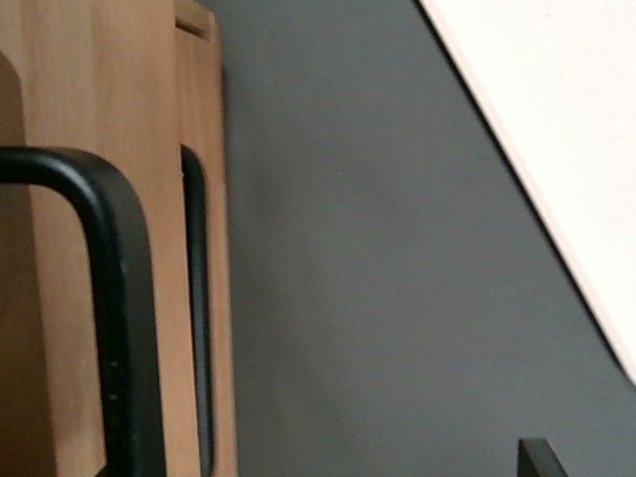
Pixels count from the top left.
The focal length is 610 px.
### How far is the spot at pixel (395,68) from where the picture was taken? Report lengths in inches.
14.5 in.

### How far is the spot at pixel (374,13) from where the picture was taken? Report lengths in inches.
14.4 in.

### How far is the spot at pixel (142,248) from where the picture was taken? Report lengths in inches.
5.0 in.

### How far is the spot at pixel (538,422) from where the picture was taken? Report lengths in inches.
15.2 in.

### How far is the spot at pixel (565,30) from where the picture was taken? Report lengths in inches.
13.5 in.

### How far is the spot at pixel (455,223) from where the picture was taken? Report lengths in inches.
14.8 in.

